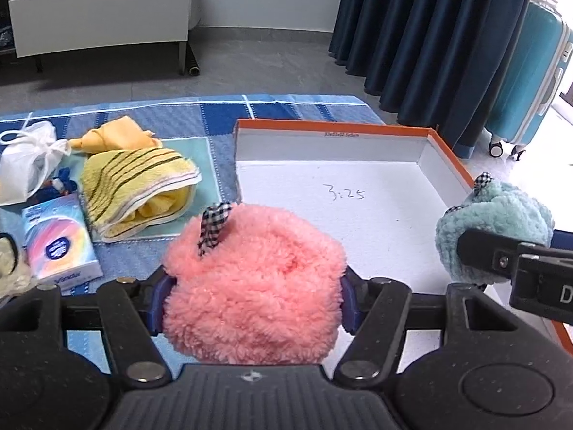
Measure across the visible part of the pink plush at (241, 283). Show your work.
True size ≈ 5.4 cm
Endpoints: (172, 279), (341, 290)
Size in pixels = √((341 − 172)² + (290 − 279)²) = 169 px
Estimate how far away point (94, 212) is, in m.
0.264
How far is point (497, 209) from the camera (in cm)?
14.7
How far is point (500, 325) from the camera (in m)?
0.070
